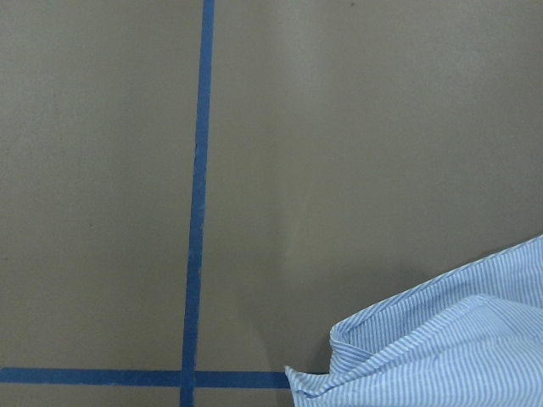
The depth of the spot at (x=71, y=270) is 28cm.
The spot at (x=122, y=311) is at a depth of 27cm.
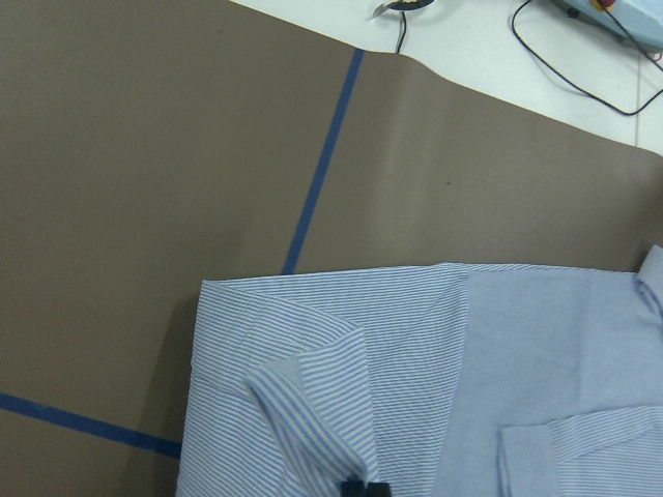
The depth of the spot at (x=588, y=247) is 47cm.
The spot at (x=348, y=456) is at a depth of 17cm.
